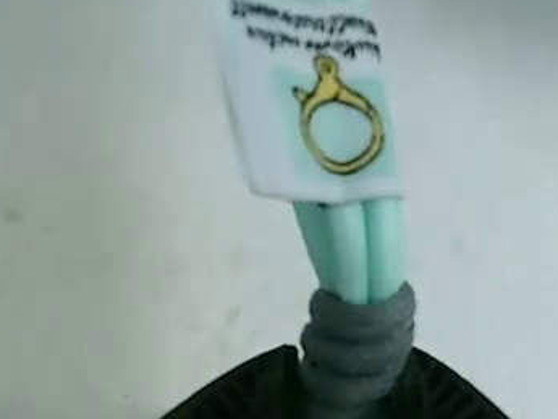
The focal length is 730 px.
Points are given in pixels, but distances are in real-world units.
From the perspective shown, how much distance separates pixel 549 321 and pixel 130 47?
22.8cm

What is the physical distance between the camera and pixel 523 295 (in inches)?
13.15

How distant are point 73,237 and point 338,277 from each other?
0.219 metres

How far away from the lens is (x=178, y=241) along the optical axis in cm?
32.3

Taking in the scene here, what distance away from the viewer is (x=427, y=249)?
333mm

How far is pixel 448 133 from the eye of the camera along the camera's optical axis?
1.126 ft

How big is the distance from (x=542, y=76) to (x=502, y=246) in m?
0.088

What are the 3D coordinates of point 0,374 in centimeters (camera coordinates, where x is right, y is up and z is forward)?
(-11.2, -6.7, 30.8)

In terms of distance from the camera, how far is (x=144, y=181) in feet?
1.068

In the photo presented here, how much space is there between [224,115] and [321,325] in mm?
219

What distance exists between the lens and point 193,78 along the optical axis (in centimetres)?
33.4

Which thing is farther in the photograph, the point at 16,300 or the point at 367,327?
the point at 16,300

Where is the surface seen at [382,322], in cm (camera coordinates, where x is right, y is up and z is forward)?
(1.7, -1.9, 12.2)

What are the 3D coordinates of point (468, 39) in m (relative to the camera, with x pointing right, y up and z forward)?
(0.091, 0.082, 0.351)

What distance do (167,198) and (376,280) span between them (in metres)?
0.213

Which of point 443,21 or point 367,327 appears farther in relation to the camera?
point 443,21

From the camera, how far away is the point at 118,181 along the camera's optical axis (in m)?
0.324

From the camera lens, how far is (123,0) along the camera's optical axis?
1.101 ft

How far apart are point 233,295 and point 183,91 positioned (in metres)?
0.093

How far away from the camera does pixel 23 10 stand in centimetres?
33.1
